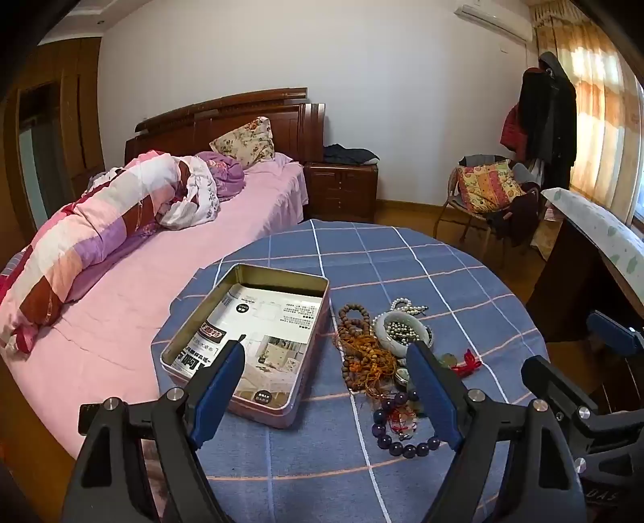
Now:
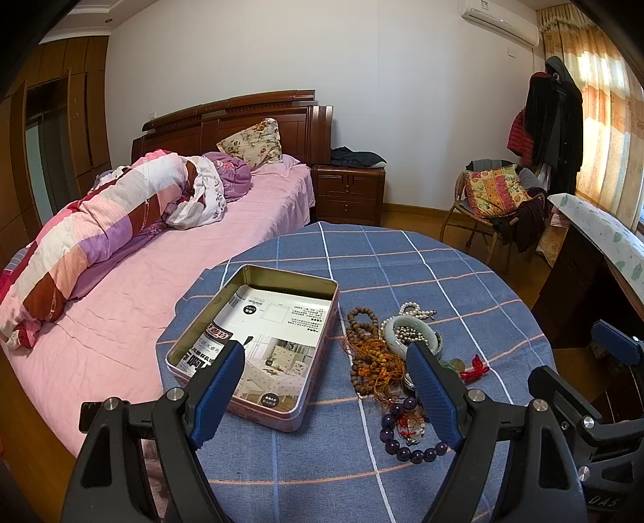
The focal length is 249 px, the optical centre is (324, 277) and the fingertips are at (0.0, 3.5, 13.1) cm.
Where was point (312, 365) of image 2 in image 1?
[304, 362]
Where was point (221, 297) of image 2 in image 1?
[214, 296]
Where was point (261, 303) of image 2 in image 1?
[253, 301]
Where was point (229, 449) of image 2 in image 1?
[224, 446]
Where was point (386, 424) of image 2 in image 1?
[378, 420]
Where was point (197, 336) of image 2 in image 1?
[190, 336]
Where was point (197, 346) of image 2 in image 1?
[191, 346]
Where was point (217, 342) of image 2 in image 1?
[211, 341]
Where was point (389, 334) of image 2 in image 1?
[380, 330]
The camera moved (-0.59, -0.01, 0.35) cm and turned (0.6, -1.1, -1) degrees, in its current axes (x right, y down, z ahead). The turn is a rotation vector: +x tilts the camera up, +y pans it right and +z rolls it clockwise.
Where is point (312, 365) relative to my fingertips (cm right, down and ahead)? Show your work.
Same point in image 1: (304, 362)
Lens distortion: small
With the camera's turn undone = (304, 362) rotated by (-0.6, 1.1, 1) degrees = (307, 364)
Parallax in x = 307 - 312 = -5 px, too small to triangulate
Depth by eye ≈ 23.1 cm
Right of the camera ≈ -1.1 cm
Down from the camera ≈ 8.6 cm
From the fingertips = (right, down, depth) - fingertips = (-1.1, 8.6, 23.1) - (0.0, 3.5, 13.1) = (-1.1, 5.1, 10.0) cm
Between the fingers? no
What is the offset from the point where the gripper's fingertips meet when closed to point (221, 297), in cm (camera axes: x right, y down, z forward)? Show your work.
Same point in image 1: (214, 296)
Lens distortion: small
With the camera's turn undone = (214, 296) rotated by (-0.6, 1.1, 1) degrees = (219, 297)
Parallax in x = 219 - 221 = -2 px, too small to triangulate
Depth by eye ≈ 31.6 cm
Right of the camera ≈ -13.9 cm
Down from the camera ≈ 2.7 cm
From the fingertips = (right, down, depth) - fingertips = (-13.9, 2.7, 31.6) - (0.0, 3.5, 13.1) = (-13.9, -0.8, 18.5) cm
Between the fingers? no
